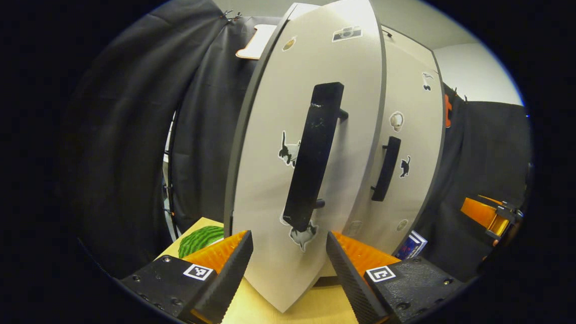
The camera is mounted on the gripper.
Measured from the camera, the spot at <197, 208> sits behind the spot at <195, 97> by 4 inches.
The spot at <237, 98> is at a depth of 27 inches.
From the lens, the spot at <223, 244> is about 4 inches away.
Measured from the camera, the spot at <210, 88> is 25 inches away.
